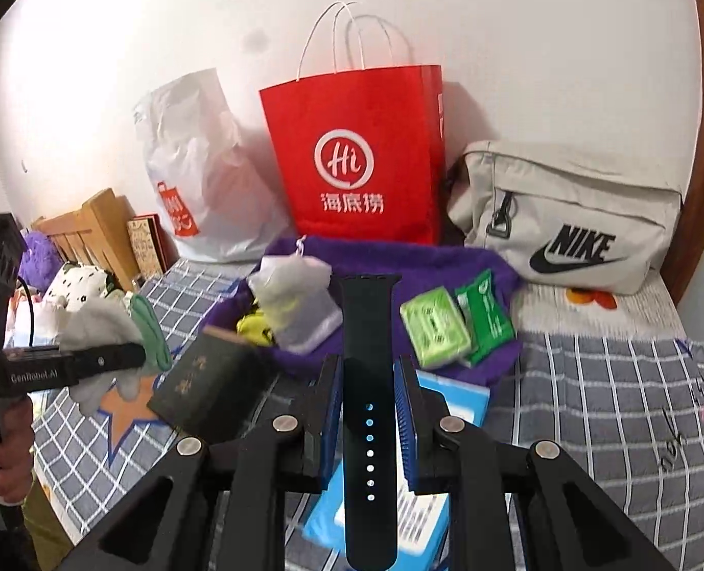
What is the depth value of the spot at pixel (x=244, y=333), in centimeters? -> 35.2 cm
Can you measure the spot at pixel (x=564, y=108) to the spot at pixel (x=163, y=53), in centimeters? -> 78.0 cm
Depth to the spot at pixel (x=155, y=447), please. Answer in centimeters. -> 27.3 cm
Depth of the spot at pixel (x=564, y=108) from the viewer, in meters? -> 0.334 m
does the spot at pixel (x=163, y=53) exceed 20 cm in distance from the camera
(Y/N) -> Y
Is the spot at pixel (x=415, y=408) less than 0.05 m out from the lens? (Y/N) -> N
